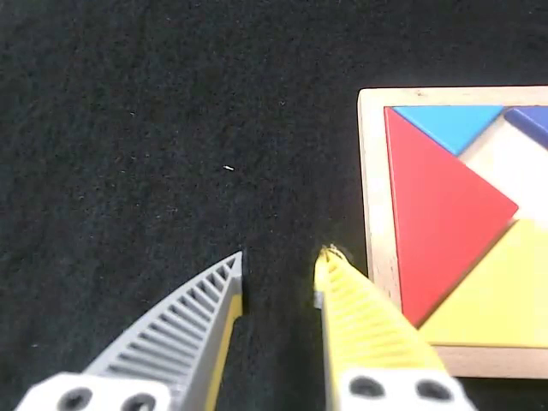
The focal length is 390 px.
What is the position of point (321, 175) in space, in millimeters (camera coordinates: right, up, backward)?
(25, 11, -169)

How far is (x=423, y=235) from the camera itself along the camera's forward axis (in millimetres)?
150

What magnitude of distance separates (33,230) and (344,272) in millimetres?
135

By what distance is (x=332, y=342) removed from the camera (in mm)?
91

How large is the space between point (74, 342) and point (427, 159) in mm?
159

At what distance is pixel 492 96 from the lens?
172 mm

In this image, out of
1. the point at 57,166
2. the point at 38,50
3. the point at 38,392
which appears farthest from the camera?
the point at 38,50

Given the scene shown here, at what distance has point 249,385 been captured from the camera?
143 mm

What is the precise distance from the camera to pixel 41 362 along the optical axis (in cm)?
15.1

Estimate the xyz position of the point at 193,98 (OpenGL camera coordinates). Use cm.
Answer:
(-3.4, 4.9, -18.7)

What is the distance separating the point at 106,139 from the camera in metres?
0.183

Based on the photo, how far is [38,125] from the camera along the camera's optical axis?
18.8 centimetres

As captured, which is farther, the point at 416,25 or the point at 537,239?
the point at 416,25

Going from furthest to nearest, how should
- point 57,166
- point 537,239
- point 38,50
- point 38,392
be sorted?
point 38,50 > point 57,166 > point 537,239 > point 38,392

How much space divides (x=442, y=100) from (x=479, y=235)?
0.062 meters

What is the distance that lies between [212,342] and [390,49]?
16.0 centimetres

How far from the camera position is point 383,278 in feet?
0.480

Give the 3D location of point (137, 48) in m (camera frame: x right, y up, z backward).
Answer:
(-0.065, 0.078, -0.200)

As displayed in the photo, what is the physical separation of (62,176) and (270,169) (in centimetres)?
9.4

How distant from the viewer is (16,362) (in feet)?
0.498

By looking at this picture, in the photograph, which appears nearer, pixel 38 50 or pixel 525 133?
pixel 525 133

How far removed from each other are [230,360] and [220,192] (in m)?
0.068

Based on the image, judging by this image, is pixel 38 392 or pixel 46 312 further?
pixel 46 312
